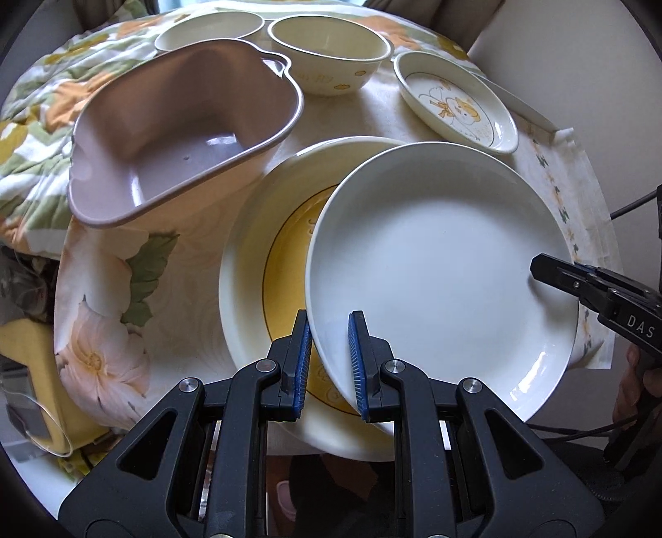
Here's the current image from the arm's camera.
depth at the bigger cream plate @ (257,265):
13.5 cm.
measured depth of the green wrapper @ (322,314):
Not visible.
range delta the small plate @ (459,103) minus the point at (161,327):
13.4 cm.
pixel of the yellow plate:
(285,265)
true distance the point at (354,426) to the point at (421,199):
13.7 cm.
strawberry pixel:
Strawberry not found.
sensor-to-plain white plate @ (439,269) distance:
14.4 cm.
